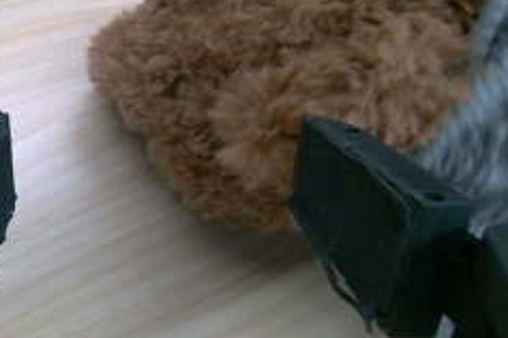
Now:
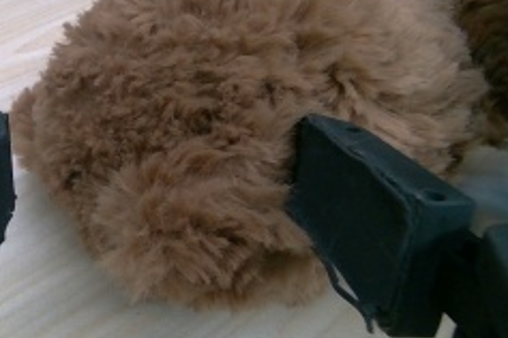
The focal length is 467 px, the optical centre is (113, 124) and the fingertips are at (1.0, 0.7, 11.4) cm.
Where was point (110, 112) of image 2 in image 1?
[231, 18]
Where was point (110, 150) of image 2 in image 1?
[228, 52]
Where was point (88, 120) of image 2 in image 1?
[208, 26]
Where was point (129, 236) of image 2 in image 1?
[255, 133]
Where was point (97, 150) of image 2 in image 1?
[214, 52]
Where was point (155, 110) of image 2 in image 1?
[281, 14]
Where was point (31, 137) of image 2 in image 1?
[121, 59]
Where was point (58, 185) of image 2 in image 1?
[160, 91]
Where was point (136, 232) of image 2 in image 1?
[263, 130]
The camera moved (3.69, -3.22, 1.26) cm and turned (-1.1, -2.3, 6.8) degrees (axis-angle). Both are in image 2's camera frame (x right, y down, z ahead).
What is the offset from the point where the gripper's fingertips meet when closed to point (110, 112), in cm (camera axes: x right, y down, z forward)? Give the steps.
In image 1: (231, 18)
Lens distortion: small
With the camera's turn undone = (231, 18) rotated by (1.1, 2.3, -6.8) degrees = (238, -7)
Parallax in x = 238 - 110 = 128 px
Pixels from centre = 238 - 113 = 125 px
Depth = (focal length * move right - pixels from centre * move ahead) / parallax = (467 * 3.69 - 125 * 1.26) / 128 = (1723.23 - 157.5) / 128 = 1565.73 / 128 = 12.2 cm
Right of the camera = (x - centre x) * depth / focal length = (110 - 113) * 12.2 / 467 = -0.1 cm
Down from the camera = (y - centre y) * depth / focal length = (112 - 124) * 12.2 / 467 = -0.3 cm
From the fingertips = (right, down, depth) - fingertips = (-0.1, -0.3, 12.2) - (1.0, 0.7, 11.4) = (-1.1, -1.0, 0.8) cm
Between the fingers? maybe
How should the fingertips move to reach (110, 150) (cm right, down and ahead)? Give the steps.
In image 1: (228, 52)
Lens distortion: small
With the camera's turn undone = (228, 52) rotated by (1.1, 2.3, -6.8) degrees = (238, 28)
Parallax in x = 238 - 110 = 128 px
Pixels from centre = 238 - 113 = 125 px
Depth = (focal length * move right - pixels from centre * move ahead) / parallax = (467 * 3.69 - 125 * 1.26) / 128 = (1723.23 - 157.5) / 128 = 1565.73 / 128 = 12.2 cm
Right of the camera = (x - centre x) * depth / focal length = (110 - 113) * 12.2 / 467 = -0.1 cm
Down from the camera = (y - centre y) * depth / focal length = (150 - 124) * 12.2 / 467 = 0.7 cm
From the fingertips = (right, down, depth) - fingertips = (-0.1, 0.7, 12.2) - (1.0, 0.7, 11.4) = (-1.1, 0.0, 0.8) cm
Between the fingers? maybe
